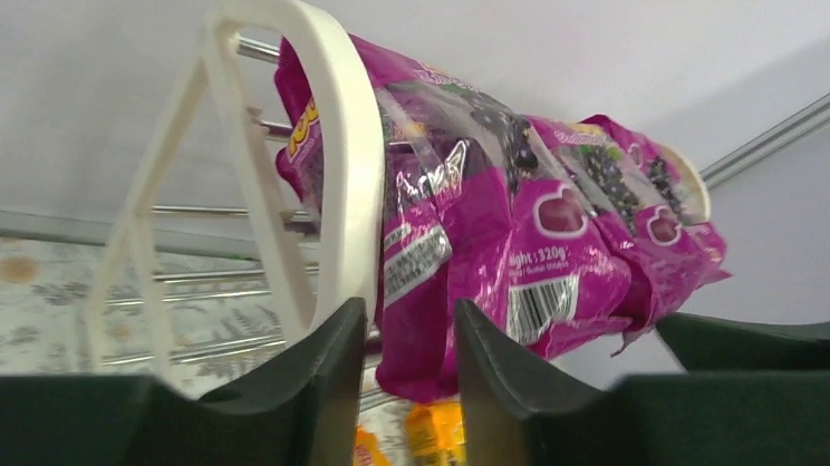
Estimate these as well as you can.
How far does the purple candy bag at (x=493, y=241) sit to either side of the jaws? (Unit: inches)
1.1 inches right
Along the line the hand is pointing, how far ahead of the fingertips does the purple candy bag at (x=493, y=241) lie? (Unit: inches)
roughly 1.0 inches
